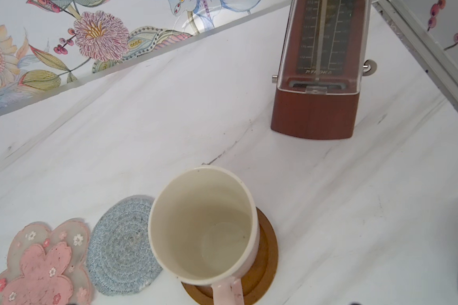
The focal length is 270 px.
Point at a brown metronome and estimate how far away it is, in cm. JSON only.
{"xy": [323, 65], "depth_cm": 25.0}
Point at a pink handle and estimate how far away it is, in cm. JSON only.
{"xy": [228, 288], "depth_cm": 18.3}
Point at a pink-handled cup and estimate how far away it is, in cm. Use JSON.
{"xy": [183, 216], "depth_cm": 24.1}
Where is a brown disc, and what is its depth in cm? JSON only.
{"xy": [257, 280], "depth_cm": 25.8}
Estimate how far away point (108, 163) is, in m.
0.374
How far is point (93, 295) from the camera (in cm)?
30.0
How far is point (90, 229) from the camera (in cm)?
33.8
